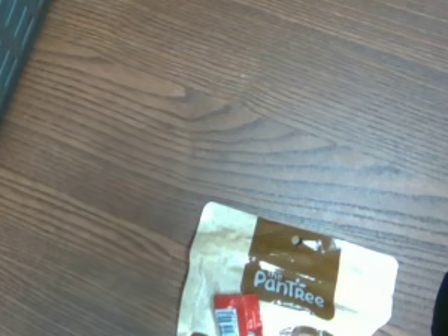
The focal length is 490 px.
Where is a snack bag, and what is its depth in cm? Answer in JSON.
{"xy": [288, 288], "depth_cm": 36.4}
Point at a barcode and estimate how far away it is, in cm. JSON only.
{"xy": [224, 314], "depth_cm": 36.1}
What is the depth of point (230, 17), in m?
0.429
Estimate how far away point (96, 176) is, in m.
0.412
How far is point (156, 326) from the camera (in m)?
0.386
